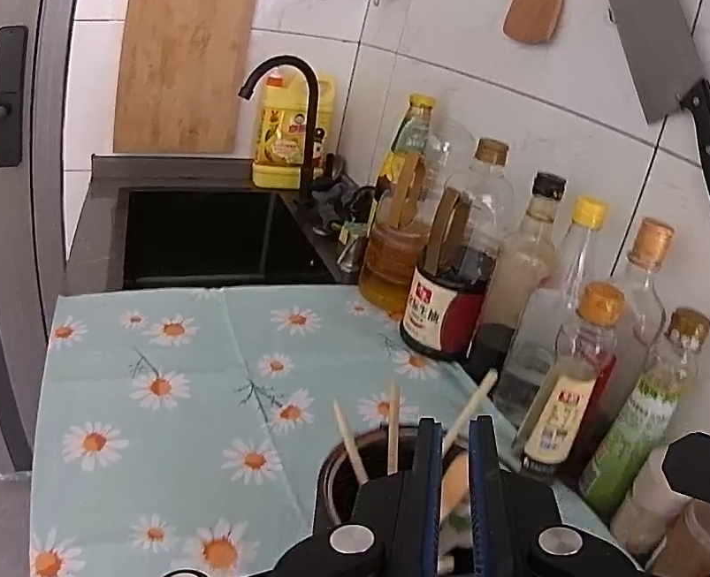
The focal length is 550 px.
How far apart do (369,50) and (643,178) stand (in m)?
0.732

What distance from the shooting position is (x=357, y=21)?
3.458 ft

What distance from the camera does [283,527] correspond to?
394 mm

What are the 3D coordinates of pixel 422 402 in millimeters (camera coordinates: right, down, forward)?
(69, 119, 561)

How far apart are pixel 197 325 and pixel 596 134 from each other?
0.490m

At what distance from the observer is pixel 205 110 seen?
102.1cm

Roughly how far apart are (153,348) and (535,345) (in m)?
0.404

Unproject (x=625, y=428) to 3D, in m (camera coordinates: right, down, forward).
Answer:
(0.226, 0.120, 0.411)

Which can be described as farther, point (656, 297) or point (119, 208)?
point (119, 208)

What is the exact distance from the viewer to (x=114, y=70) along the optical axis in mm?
937

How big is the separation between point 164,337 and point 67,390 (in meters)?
0.138

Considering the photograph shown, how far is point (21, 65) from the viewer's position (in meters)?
0.860

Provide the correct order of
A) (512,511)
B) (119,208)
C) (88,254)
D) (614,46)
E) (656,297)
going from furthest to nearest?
(119,208)
(88,254)
(614,46)
(656,297)
(512,511)

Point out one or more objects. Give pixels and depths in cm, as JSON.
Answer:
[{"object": "black sink", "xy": [208, 239], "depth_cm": 108.5}, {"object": "cleaver", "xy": [659, 49], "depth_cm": 40.6}, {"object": "wooden spatula", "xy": [539, 0], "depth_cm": 55.4}, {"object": "metal utensil holder", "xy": [338, 479], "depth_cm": 25.0}]

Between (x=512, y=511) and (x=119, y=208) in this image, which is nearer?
(x=512, y=511)

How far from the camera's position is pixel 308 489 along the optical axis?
0.435 metres

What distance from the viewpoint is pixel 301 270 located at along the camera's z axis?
954mm

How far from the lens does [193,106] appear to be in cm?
101.0
